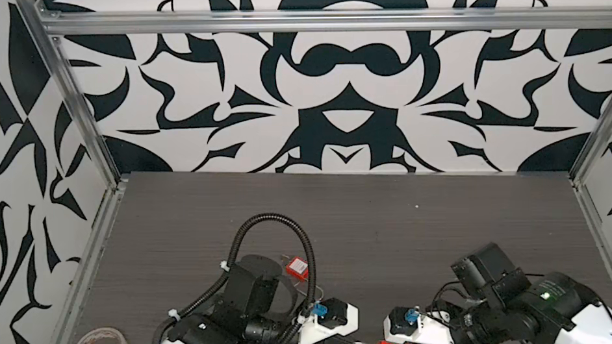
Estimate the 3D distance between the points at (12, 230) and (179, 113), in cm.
43.7
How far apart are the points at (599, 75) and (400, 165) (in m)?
0.483
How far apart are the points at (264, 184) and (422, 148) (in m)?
0.415
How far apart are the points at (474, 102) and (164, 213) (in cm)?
81.0
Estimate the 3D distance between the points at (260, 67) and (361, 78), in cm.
22.1
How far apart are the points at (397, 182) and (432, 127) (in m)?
0.162
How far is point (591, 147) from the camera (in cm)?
119.7
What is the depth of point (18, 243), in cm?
92.9
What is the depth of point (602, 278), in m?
1.078
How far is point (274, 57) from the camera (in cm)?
104.1
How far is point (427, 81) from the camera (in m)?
1.094
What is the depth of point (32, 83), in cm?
101.0
